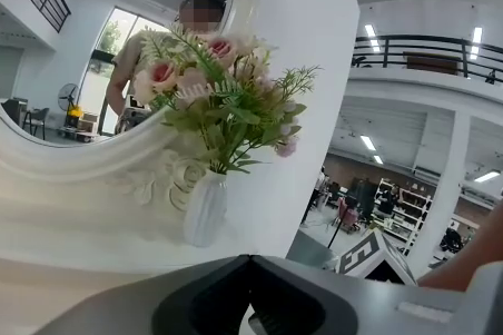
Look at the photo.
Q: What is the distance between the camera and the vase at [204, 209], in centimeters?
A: 23.9
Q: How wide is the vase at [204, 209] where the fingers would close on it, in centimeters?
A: 5.9
